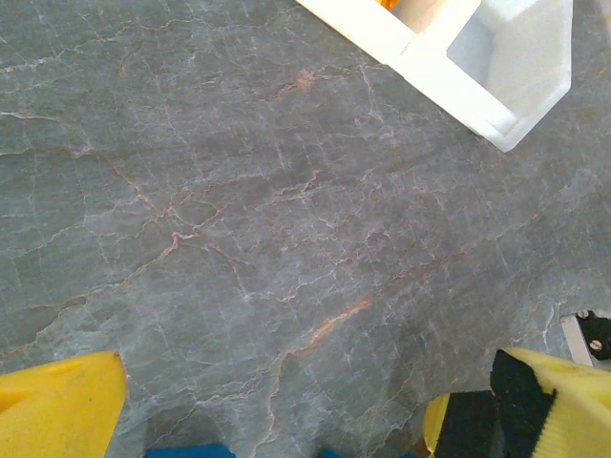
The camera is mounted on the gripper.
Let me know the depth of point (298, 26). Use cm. From where the picture was taken, point (298, 26) is about 29.0 cm away.
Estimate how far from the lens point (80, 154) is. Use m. In this image, the depth of point (80, 154) is roughly 0.199 m.
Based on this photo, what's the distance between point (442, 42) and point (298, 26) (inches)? A string stretched from point (442, 42) to point (298, 26) would measure 4.3 in.
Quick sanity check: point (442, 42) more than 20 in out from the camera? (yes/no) No
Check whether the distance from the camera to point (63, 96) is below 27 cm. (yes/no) Yes
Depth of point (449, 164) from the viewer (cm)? The distance between the lens and point (449, 164) is 33.5 cm.
